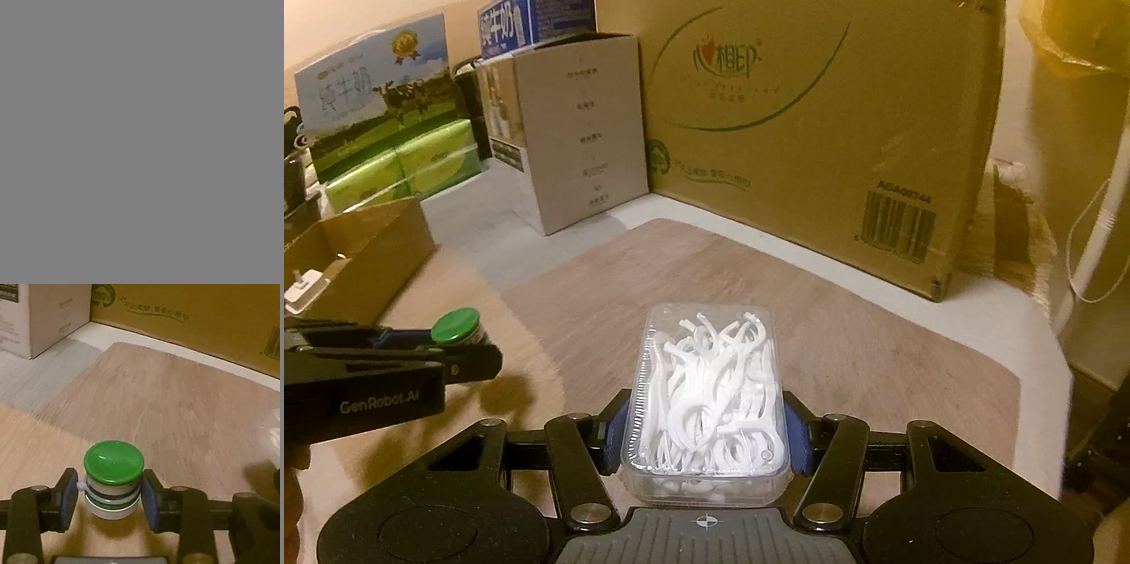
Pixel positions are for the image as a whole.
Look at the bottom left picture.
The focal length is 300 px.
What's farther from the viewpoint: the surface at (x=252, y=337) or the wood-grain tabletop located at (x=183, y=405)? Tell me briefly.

The surface at (x=252, y=337) is deeper.

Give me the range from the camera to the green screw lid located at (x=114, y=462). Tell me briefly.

The camera is 5.6 in from the green screw lid located at (x=114, y=462).

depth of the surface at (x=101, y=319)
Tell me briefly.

I'd estimate 15.8 in.

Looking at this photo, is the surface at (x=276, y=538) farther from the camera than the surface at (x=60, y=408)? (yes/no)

No

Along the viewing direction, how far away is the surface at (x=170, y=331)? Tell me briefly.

Estimated at 15.0 in.

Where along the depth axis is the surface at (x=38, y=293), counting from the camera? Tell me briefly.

About 10.7 in from the camera.

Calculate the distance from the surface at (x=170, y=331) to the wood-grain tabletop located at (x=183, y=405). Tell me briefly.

They're about 5.2 in apart.

